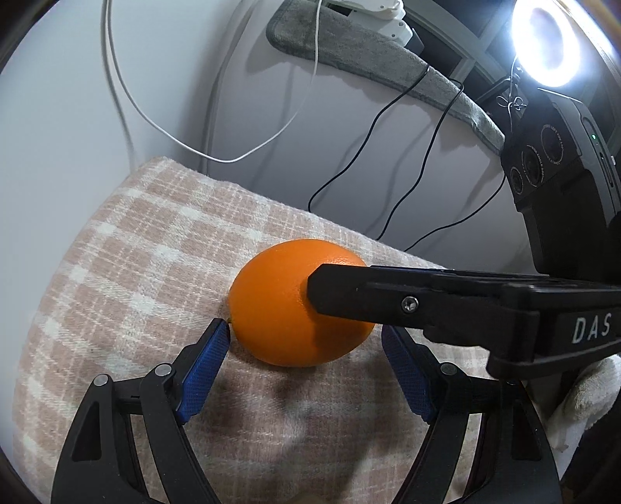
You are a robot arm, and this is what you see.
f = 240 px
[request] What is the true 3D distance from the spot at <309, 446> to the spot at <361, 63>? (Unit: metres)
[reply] ~0.379 metres
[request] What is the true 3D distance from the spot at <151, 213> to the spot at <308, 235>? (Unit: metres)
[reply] ~0.123 metres
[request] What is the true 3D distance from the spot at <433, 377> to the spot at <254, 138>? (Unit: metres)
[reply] ~0.363 metres
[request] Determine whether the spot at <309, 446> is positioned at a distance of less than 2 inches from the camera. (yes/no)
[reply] No
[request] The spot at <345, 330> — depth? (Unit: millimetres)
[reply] ~95 millimetres
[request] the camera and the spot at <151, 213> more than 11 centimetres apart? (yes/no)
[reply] Yes
